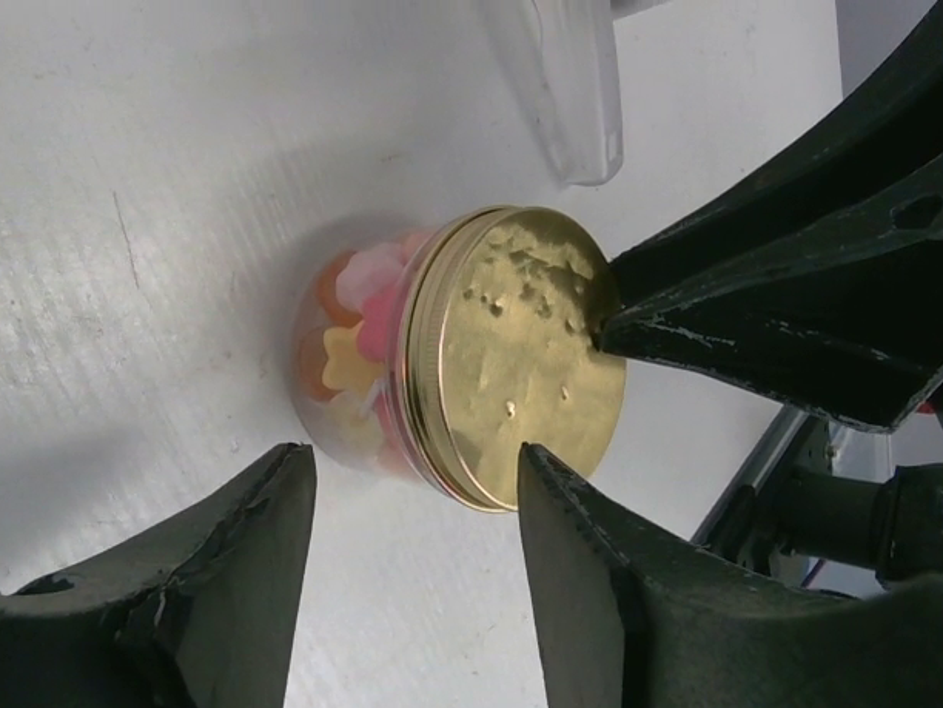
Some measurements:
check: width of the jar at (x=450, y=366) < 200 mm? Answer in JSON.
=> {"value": true}
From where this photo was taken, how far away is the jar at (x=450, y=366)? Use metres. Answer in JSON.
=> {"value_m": 0.158}
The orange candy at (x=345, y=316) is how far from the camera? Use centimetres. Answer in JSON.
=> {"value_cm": 18.4}
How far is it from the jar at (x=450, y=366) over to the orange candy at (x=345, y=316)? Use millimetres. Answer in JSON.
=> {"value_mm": 40}
